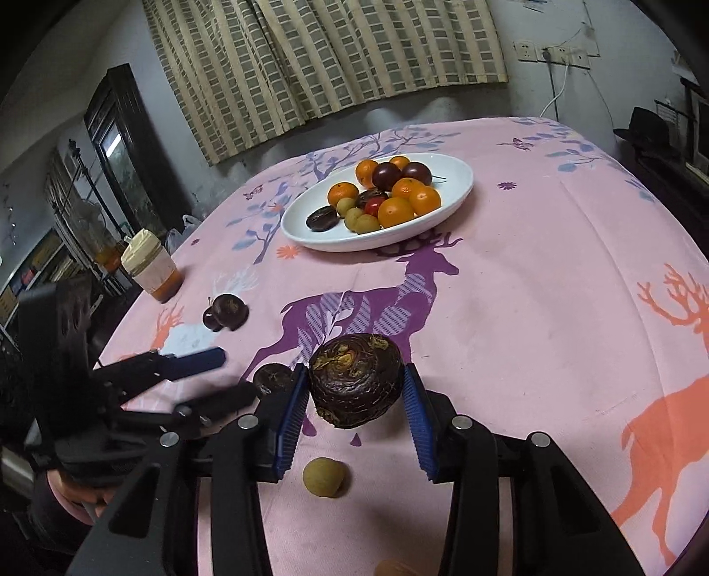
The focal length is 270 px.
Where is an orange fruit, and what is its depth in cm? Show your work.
Pixel: (395, 211)
Edges: (377, 216), (411, 205)
Size in pixels = √((411 − 377)² + (216 − 205)²) = 36 px
True size ≈ 3.6 cm
Distance from the camera = focal length × true size / size in pixels = 270 × 3.6 / 36 = 27.0 cm
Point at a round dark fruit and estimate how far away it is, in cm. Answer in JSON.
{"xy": [417, 170], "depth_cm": 31.5}
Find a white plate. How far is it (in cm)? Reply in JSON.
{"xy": [296, 215], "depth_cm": 37.1}
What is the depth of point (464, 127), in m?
0.504
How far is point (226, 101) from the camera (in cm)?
89.9
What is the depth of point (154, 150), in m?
1.109
